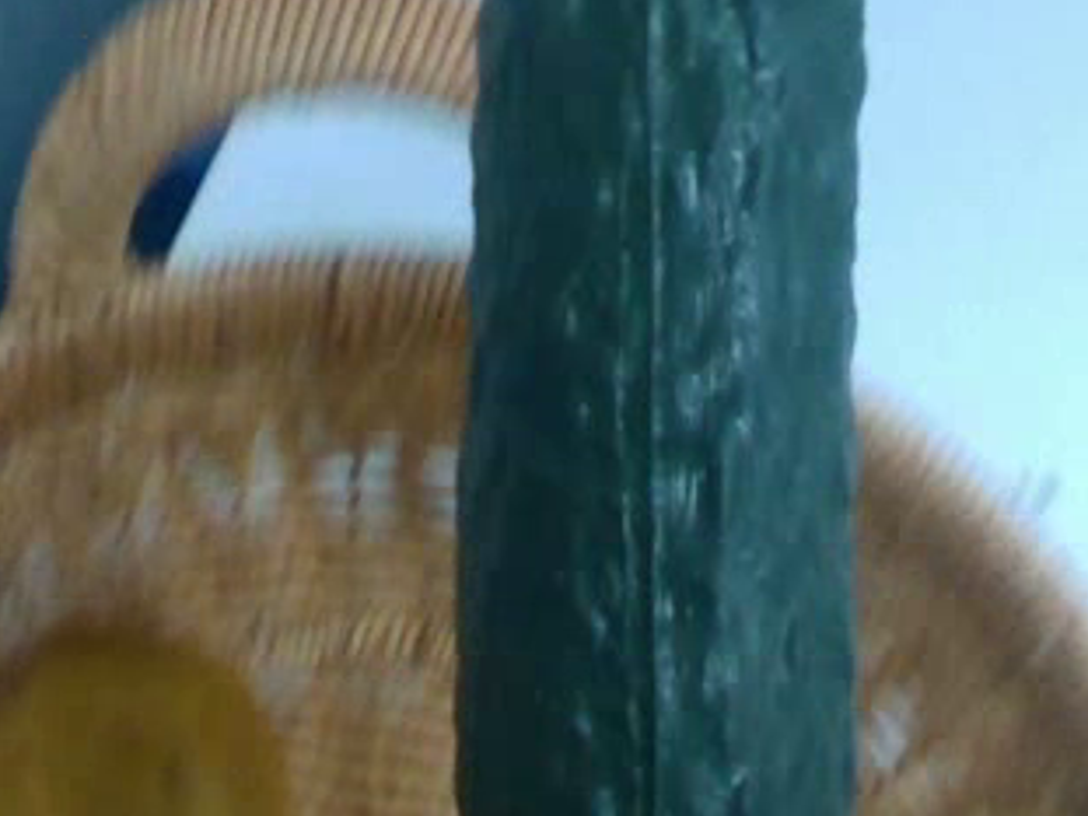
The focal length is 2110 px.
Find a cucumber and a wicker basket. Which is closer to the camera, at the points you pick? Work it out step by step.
Cucumber: at (655, 460), depth: about 15.7 cm
Wicker basket: at (190, 457), depth: about 38.5 cm
Comparison: 15.7 < 38.5
Closer to the camera: cucumber
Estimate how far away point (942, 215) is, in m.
0.438
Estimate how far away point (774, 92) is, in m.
0.159
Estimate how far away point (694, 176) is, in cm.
15.7
